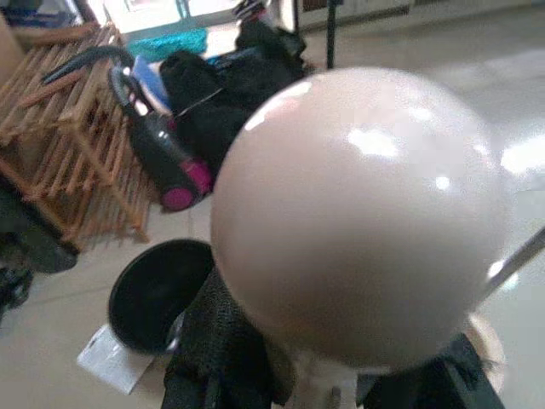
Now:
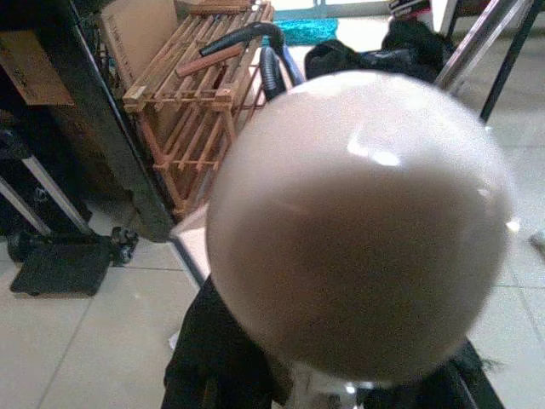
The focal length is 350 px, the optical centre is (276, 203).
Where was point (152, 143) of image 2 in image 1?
[10, 177]
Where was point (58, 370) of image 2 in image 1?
out of view
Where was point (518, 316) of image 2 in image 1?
hidden
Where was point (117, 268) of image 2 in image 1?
[13, 309]
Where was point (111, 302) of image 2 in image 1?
[13, 342]
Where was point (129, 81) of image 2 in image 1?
out of view
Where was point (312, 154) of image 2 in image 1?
moved
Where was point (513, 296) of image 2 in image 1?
hidden
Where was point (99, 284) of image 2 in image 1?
out of view
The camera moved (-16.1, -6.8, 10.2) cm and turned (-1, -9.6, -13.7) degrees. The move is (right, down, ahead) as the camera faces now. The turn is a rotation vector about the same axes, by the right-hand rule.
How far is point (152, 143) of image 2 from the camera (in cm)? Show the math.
Same point in image 1: (10, 177)
Lens distortion: small
Corrected for the turn = (10, 177) rotated by (1, 9.6, 13.7) degrees = (104, 124)
Shift in x = 104 - 152 = -48 px
Pixels from centre = 104 - 276 = -172 px
Depth = (focal length * move right - pixels from centre * move ahead) / shift = (350 * (-16.1) - (-172) * 10.2) / (-48) = (-5635 - (-1754.4)) / (-48) = -3880.6 / (-48) = 80.8 cm
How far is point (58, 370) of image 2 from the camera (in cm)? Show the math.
Same point in image 1: out of view, so can't triangulate
Depth: about 81.7 cm
